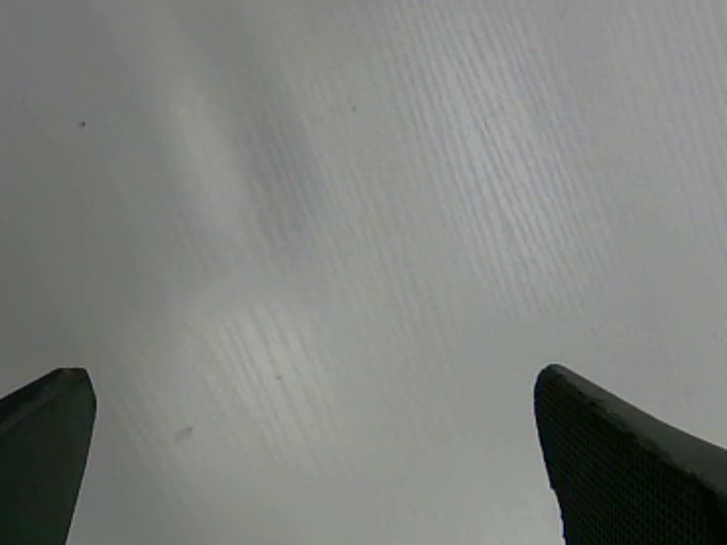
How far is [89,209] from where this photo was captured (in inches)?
9.21

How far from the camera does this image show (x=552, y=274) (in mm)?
288

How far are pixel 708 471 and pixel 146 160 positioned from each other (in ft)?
0.617

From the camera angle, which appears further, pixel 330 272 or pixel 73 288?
pixel 330 272

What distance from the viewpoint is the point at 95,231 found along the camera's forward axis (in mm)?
236

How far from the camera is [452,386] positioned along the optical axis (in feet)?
0.933

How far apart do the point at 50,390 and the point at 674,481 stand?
0.310ft

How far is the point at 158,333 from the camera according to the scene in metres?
0.248

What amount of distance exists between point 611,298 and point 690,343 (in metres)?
0.042

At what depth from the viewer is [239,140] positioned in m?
0.244

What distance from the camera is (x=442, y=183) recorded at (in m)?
0.268

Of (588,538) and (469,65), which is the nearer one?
(588,538)

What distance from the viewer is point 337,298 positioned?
0.264 meters

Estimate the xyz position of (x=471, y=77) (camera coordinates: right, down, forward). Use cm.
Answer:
(3.6, -6.5, 26.4)

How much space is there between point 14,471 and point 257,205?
0.151m

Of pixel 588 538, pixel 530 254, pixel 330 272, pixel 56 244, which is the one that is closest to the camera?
pixel 588 538

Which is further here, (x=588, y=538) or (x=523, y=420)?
(x=523, y=420)

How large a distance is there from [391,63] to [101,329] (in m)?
0.128

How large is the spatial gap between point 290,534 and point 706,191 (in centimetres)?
20.1

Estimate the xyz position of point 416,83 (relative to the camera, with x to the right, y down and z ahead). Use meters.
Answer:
(0.017, -0.063, 0.258)

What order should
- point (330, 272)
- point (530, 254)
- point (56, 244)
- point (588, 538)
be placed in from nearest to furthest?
point (588, 538) → point (56, 244) → point (330, 272) → point (530, 254)

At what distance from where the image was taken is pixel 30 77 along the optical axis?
22.2 cm

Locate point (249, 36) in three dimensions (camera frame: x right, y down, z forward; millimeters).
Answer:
(-36, -74, 239)
